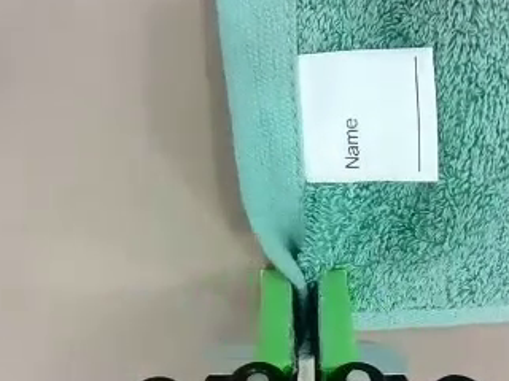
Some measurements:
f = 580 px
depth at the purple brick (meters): purple brick not visible
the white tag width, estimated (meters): 0.03
